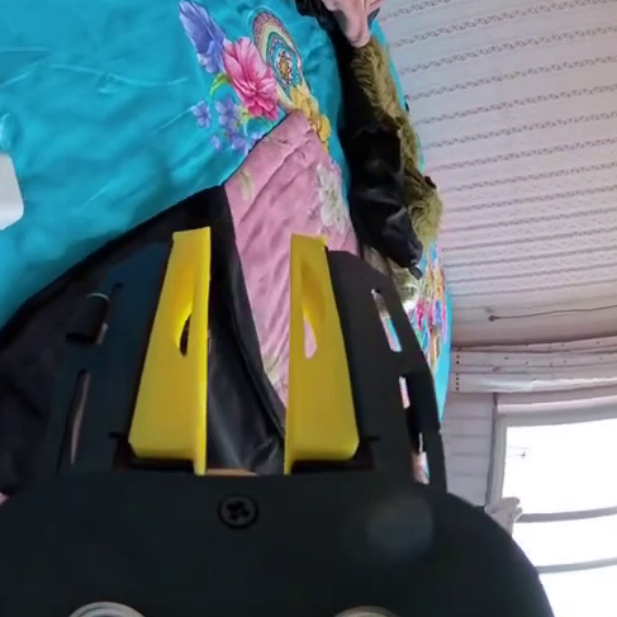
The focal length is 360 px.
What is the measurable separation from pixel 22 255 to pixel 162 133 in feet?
0.617

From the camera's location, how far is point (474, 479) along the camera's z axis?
7.798ft

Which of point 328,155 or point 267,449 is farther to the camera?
point 328,155

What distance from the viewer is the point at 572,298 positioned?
231.9cm

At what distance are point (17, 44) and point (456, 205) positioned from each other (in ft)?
7.670

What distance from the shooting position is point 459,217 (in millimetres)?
2190

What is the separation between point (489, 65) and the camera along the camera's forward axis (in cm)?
141.6

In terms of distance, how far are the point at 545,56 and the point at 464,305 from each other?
1.880 m

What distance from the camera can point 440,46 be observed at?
1.429 meters

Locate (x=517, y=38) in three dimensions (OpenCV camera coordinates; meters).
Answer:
(1.092, -1.219, 1.262)

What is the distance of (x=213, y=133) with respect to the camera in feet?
1.236

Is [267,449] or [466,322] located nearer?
[267,449]

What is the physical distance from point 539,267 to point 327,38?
221.9cm

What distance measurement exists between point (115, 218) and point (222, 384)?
0.205 meters

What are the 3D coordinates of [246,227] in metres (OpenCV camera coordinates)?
(-0.077, -0.100, 0.433)

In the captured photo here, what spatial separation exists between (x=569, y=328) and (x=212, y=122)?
3120 millimetres

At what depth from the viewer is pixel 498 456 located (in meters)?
2.409

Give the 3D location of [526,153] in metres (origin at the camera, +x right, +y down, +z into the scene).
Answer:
(1.263, -0.789, 1.705)

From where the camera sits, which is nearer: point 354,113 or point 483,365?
point 354,113

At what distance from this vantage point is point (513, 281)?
242.0 centimetres

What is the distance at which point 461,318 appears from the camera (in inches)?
112.97

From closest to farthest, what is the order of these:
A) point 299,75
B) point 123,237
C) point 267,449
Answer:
point 123,237 < point 267,449 < point 299,75

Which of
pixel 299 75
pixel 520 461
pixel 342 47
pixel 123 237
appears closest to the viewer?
pixel 123 237
